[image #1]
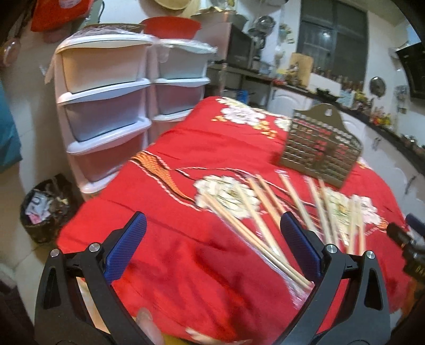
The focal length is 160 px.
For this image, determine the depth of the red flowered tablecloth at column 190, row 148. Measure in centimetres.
34.4cm
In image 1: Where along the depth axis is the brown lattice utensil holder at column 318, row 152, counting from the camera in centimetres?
28.8cm
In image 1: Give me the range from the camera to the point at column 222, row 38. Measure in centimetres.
70.5cm
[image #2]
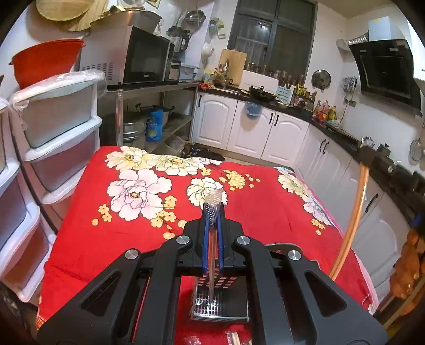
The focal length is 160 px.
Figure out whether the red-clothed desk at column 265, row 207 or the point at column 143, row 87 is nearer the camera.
the red-clothed desk at column 265, row 207
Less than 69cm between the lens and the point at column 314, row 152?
no
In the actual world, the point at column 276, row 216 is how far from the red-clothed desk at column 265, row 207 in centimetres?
4.1cm
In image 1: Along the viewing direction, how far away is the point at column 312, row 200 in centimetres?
25.0cm
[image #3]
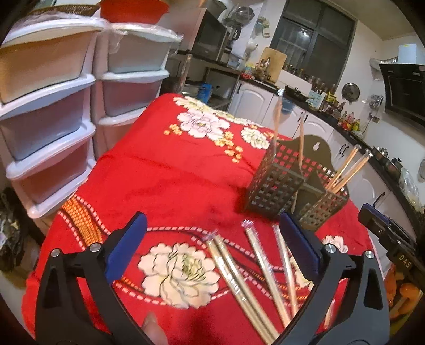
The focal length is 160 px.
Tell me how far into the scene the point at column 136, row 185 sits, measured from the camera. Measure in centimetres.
24.6cm
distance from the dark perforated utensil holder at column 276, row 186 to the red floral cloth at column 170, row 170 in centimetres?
18.9cm
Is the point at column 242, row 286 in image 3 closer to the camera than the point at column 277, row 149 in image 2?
yes
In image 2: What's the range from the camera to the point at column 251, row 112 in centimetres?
151.5cm
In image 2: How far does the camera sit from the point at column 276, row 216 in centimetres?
40.4cm
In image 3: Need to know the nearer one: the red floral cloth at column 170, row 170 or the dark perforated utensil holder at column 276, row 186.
the dark perforated utensil holder
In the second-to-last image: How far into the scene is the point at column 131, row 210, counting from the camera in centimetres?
32.8cm
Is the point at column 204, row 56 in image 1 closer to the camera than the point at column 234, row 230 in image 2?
no
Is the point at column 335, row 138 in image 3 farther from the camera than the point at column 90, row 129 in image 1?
yes
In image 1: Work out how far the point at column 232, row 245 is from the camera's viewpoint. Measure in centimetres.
17.3cm
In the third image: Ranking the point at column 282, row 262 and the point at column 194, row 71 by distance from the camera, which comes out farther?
the point at column 194, row 71
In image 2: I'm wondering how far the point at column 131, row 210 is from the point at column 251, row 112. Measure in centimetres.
146.7cm
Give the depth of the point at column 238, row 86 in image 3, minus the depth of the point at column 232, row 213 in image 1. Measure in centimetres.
143.4cm
